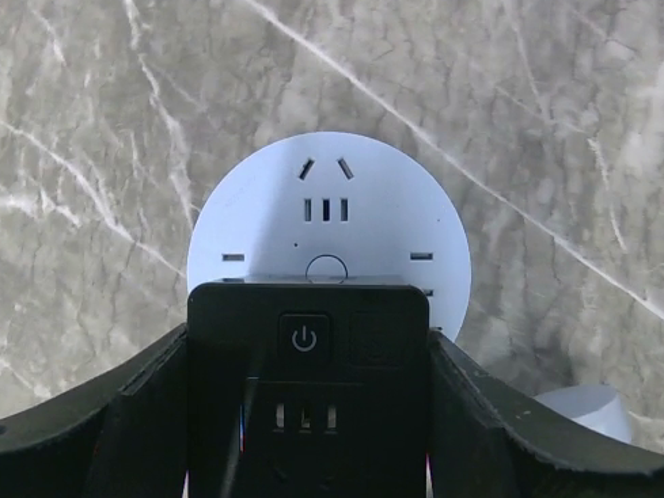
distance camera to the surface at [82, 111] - 8.8in
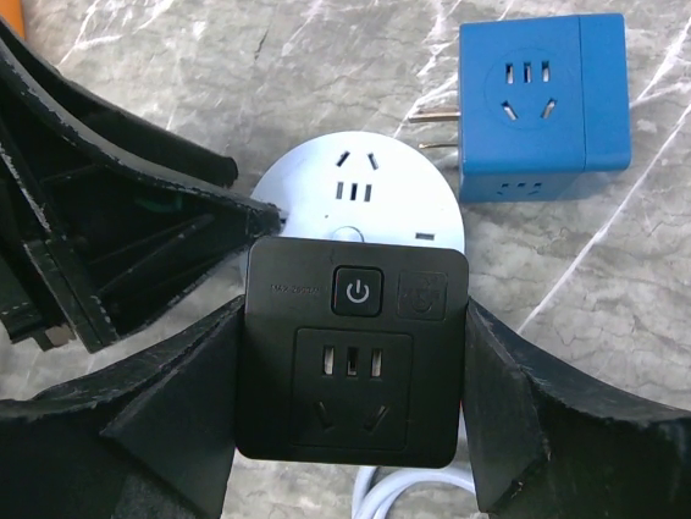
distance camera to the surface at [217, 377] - 4.6in
